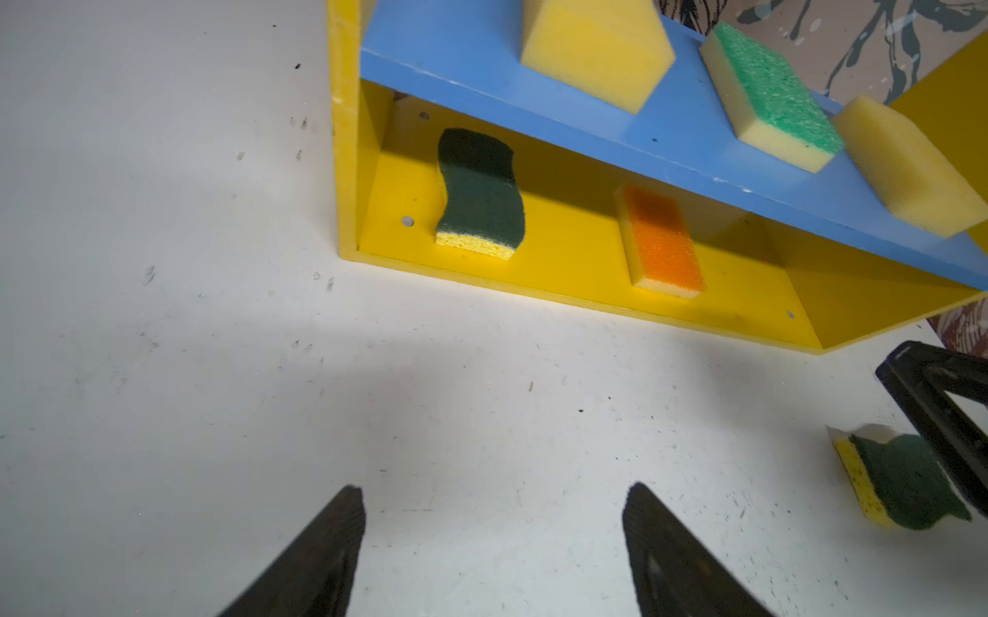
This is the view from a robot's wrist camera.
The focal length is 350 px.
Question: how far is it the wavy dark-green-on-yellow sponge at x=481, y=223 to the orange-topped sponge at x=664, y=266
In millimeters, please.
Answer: Estimated: 180 mm.

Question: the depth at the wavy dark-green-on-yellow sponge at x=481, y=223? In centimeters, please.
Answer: The depth is 26.9 cm.

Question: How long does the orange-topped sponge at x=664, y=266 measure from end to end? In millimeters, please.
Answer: It's 114 mm long.

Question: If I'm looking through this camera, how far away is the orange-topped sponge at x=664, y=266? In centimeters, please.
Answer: It's roughly 32.6 cm from the lens.

